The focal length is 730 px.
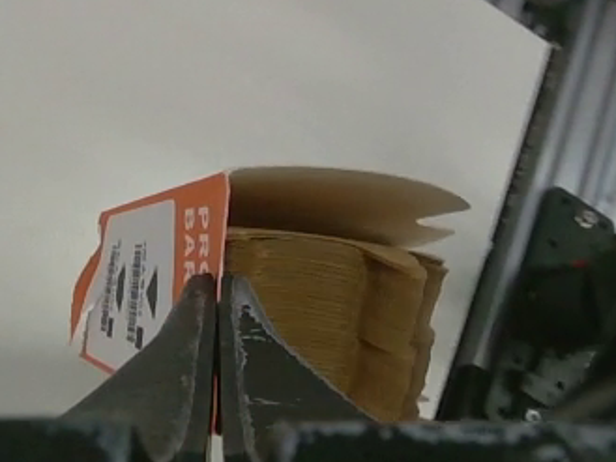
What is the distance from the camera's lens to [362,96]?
22.31 inches

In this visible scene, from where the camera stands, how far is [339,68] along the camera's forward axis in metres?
0.563

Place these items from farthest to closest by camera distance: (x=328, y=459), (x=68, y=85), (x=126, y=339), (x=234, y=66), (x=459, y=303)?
(x=459, y=303) → (x=234, y=66) → (x=68, y=85) → (x=126, y=339) → (x=328, y=459)

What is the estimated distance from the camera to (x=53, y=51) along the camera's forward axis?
0.469 meters

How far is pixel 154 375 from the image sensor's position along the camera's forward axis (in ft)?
0.299

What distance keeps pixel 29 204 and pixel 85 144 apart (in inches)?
2.14

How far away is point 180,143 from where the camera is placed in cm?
49.5

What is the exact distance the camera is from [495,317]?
1.866 feet

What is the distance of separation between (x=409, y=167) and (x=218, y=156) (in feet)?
0.509

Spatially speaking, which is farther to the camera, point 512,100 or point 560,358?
point 512,100

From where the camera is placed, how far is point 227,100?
517mm

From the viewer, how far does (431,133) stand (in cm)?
58.8

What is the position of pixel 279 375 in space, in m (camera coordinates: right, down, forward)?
(-0.004, 0.018, 0.093)

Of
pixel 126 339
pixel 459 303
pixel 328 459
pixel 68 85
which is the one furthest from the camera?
pixel 459 303

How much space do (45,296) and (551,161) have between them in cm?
41.2

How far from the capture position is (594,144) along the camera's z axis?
639 mm

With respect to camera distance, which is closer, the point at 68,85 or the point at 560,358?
the point at 68,85

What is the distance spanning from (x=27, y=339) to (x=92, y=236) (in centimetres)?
7.5

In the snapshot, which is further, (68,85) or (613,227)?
(613,227)

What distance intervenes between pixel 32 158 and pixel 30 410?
0.156 m

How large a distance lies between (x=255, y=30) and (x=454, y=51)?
0.177m

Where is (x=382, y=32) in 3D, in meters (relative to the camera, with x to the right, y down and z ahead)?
(0.059, -0.159, 0.588)

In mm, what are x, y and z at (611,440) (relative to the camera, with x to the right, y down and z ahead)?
(14, 10, 37)
